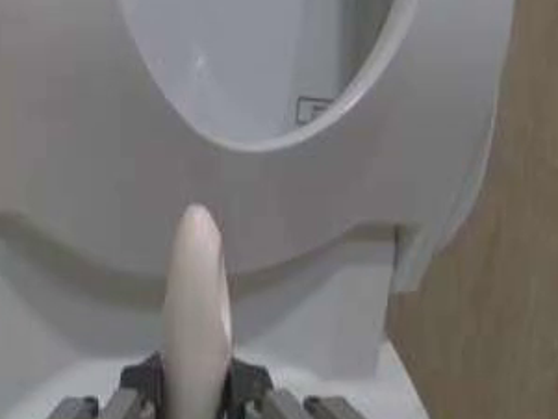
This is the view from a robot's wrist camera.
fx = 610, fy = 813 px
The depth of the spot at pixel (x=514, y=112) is 0.738 m.
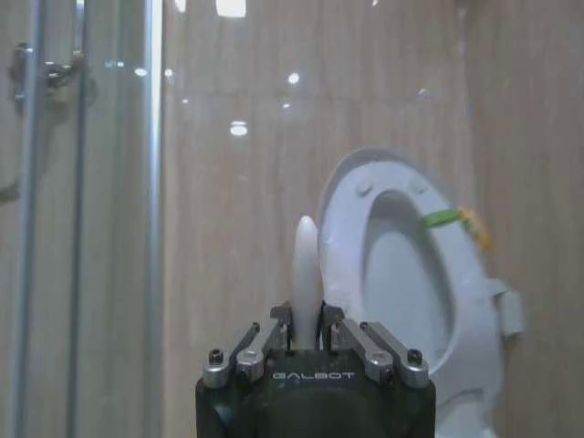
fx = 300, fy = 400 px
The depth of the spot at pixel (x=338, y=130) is 1.034 m.
